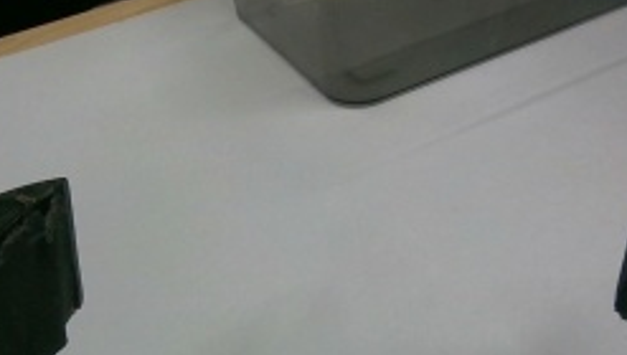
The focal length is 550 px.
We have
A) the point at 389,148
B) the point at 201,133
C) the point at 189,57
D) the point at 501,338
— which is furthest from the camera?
the point at 189,57

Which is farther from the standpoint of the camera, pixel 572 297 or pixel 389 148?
pixel 389 148

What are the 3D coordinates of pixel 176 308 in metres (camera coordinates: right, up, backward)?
(-0.049, -0.046, -0.193)

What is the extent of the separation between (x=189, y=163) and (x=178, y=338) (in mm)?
96

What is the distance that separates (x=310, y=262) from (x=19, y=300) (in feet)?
0.449

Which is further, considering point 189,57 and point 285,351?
point 189,57

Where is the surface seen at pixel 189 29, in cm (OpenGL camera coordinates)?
(-8.4, 10.0, -37.0)

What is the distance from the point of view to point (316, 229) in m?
0.214

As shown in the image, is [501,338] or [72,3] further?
[72,3]

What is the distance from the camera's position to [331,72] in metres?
0.268

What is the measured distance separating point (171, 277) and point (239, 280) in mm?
27

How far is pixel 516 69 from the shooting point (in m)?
0.283

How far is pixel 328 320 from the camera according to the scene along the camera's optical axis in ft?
0.594

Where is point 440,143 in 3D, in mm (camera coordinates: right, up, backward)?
(56, 15, -245)

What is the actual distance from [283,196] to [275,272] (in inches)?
1.63

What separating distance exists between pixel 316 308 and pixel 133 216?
0.310ft

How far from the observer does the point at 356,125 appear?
0.861 ft

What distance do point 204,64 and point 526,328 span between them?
0.235 m

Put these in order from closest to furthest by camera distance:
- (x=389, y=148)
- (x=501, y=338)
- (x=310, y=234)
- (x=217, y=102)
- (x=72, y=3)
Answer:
(x=501, y=338), (x=310, y=234), (x=389, y=148), (x=217, y=102), (x=72, y=3)

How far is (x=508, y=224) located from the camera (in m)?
0.204

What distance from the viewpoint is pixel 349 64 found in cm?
26.1

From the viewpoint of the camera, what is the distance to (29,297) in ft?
0.239

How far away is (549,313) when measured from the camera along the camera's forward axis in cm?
17.4
